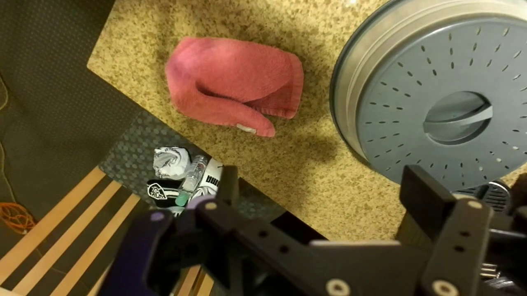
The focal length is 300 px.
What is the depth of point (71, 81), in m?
1.50
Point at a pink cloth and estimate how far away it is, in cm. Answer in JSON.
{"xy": [235, 78], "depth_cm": 37.4}
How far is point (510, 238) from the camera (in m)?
0.11
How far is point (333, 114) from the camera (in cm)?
42.9
